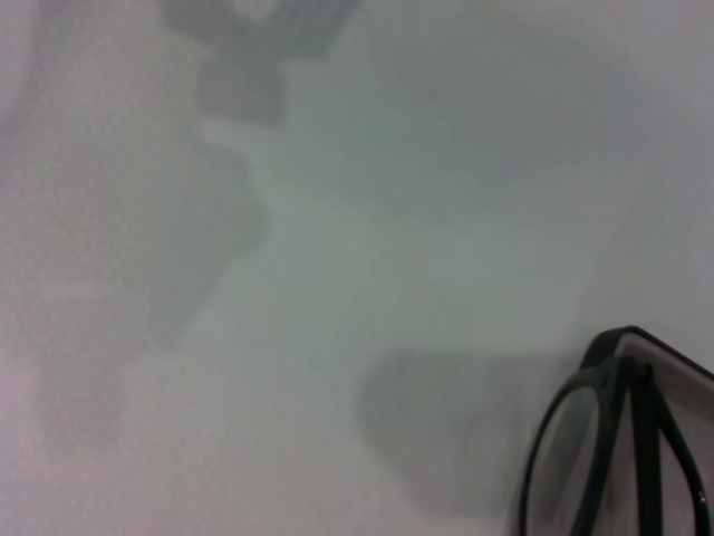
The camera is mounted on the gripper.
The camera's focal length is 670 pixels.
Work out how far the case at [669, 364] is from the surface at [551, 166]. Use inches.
Around 4 inches.
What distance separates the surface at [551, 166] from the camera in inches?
Around 11 inches.
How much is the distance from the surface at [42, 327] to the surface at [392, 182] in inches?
Around 5 inches.
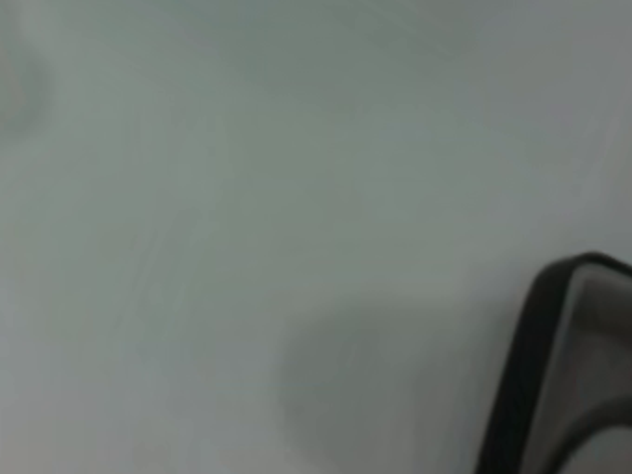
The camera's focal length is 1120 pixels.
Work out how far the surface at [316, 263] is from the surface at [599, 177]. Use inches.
Around 3 inches.
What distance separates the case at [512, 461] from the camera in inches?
Around 10 inches.
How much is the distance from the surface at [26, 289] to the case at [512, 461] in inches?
Around 5 inches.
